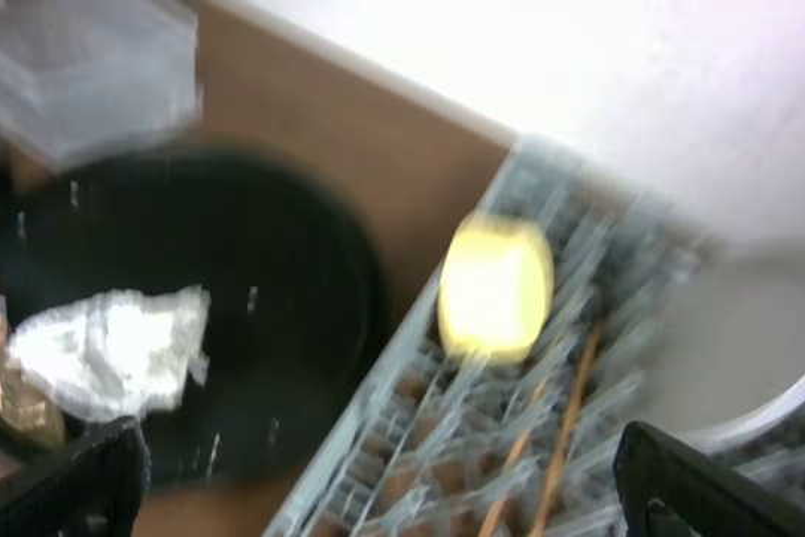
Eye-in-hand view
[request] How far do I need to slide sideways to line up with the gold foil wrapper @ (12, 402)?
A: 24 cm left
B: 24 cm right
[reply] A
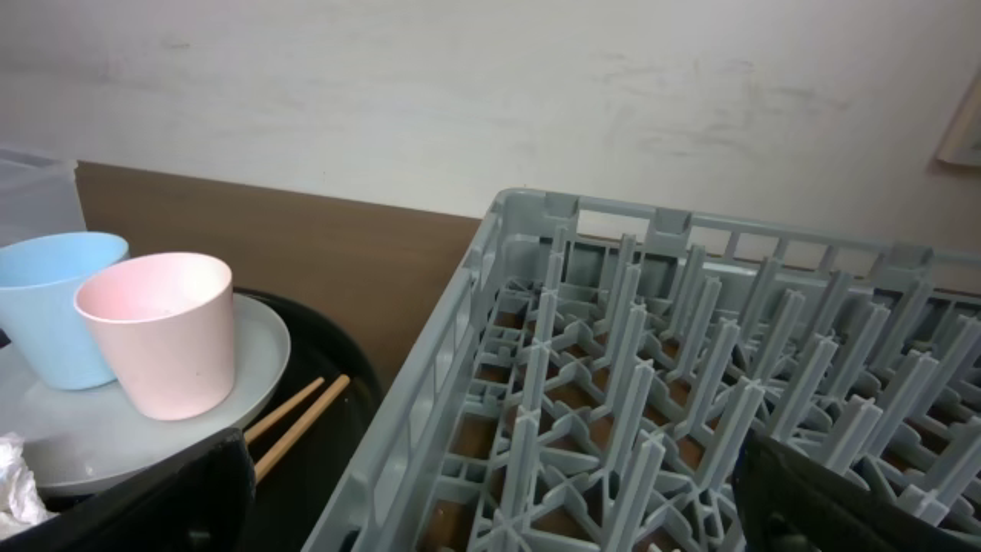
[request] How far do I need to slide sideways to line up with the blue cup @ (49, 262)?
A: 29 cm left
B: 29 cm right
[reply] A
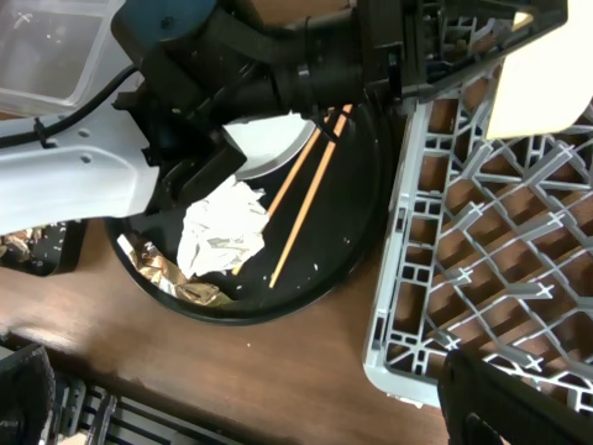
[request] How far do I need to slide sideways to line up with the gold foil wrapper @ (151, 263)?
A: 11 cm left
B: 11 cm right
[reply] A
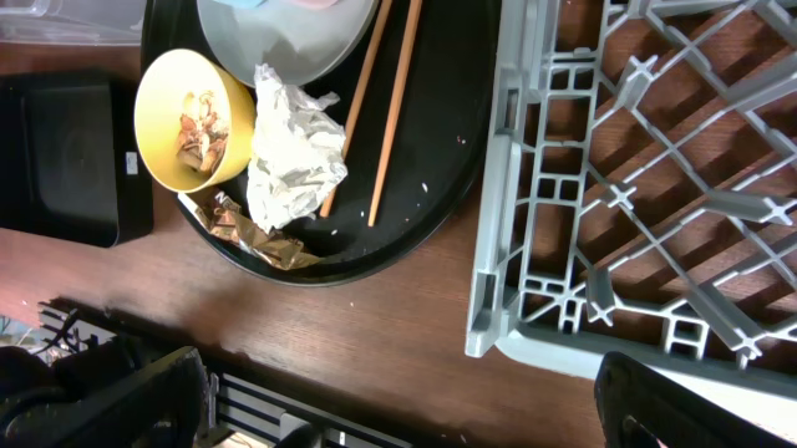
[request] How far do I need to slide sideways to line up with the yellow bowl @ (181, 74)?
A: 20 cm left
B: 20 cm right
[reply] A
